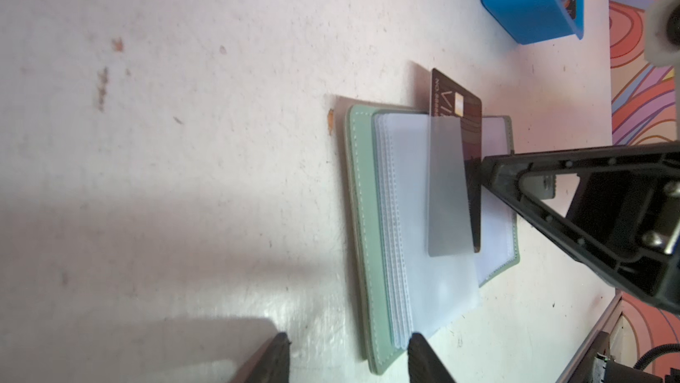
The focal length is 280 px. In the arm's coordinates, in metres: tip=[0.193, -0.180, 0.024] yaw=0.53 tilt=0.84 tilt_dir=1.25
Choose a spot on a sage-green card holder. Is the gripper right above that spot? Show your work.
Sage-green card holder: at (360, 206)
Going straight down, the gripper lands at: (317, 337)
Error right in the image: about 0.011 m
Error up in the image: about 0.047 m
Image right, in the arm's axes = (cos(yaw), sin(yaw)) = (cos(0.53), sin(0.53)) = (0.863, 0.506)
Image up, in the arm's axes = (-sin(yaw), cos(yaw)) = (-0.506, 0.863)
Move = error right * image right + error up * image up = 0.011 * (0.863, 0.506) + 0.047 * (-0.506, 0.863) = (-0.014, 0.046) m
New position = tip + move = (0.193, -0.180) + (-0.014, 0.046) = (0.179, -0.134) m
Length of the move = sqrt((-0.014)^2 + 0.046^2) = 0.048 m
Lined up (within 0.02 m)? 0.048 >= 0.02, so no
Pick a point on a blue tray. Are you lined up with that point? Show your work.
Blue tray: at (523, 2)
Going straight down, the gripper lands at: (317, 337)
Error right in the image: about 0.141 m
Error up in the image: about 0.173 m
Image right, in the arm's axes = (cos(yaw), sin(yaw)) = (cos(0.53), sin(0.53)) = (0.863, 0.506)
Image up, in the arm's axes = (-sin(yaw), cos(yaw)) = (-0.506, 0.863)
Move = error right * image right + error up * image up = 0.141 * (0.863, 0.506) + 0.173 * (-0.506, 0.863) = (0.034, 0.221) m
New position = tip + move = (0.193, -0.180) + (0.034, 0.221) = (0.227, 0.041) m
Length of the move = sqrt(0.034^2 + 0.221^2) = 0.224 m
Lined up (within 0.02 m)? 0.224 >= 0.02, so no
